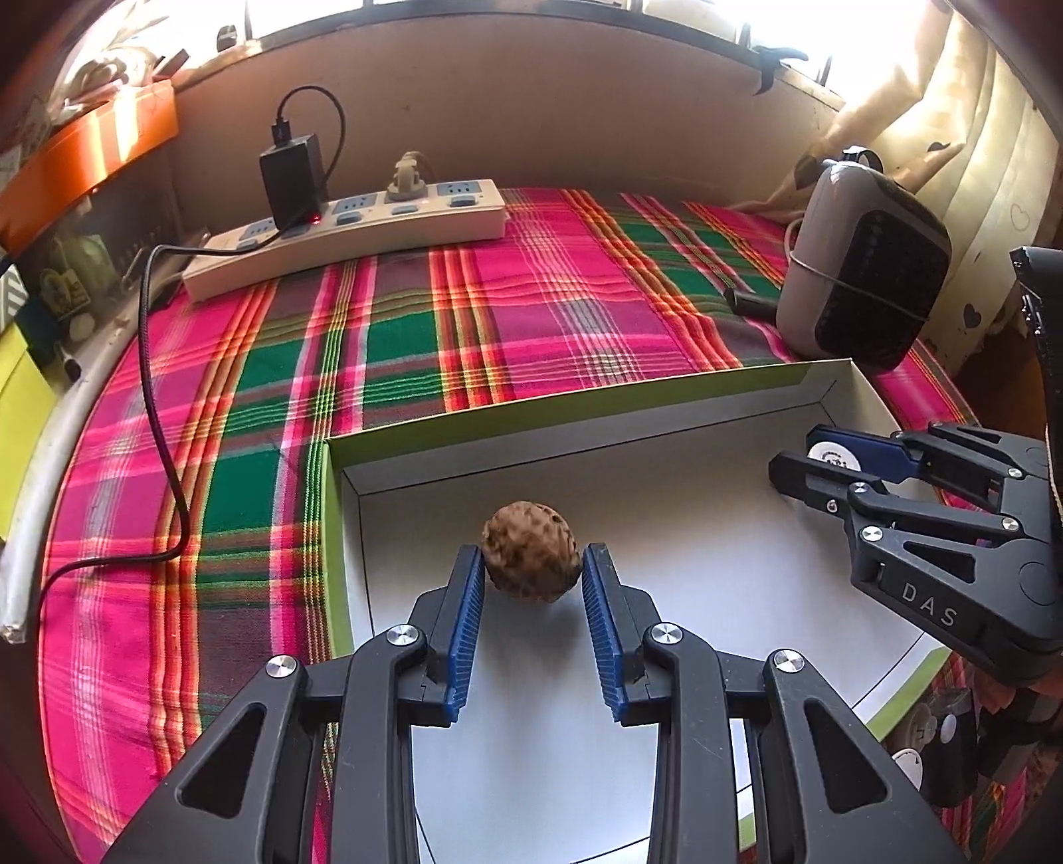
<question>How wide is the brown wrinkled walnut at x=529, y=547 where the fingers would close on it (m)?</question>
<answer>Approximately 0.025 meters.</answer>
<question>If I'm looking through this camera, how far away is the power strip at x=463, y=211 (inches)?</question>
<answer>Roughly 9.4 inches.</answer>
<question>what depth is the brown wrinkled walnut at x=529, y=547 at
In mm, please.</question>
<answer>I'd say 103 millimeters.</answer>
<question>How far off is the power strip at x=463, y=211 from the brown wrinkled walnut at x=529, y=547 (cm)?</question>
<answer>approx 23.6 centimeters</answer>
